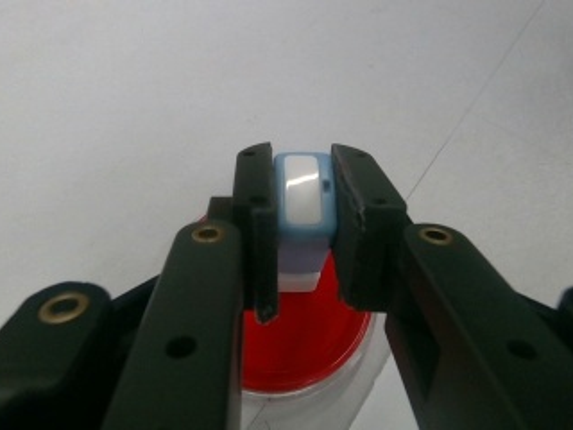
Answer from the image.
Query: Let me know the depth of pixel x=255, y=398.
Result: Roughly 13.6 centimeters.
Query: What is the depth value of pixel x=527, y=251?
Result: Estimated at 17.7 centimeters.
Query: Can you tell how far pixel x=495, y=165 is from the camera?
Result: 20.0 centimeters from the camera.
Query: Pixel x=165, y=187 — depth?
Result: That's 17.6 centimeters.
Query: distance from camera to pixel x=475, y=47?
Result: That's 24.6 centimeters.
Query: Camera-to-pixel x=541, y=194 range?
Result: Looks like 19.3 centimeters.
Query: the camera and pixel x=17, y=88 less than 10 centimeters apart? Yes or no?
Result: No
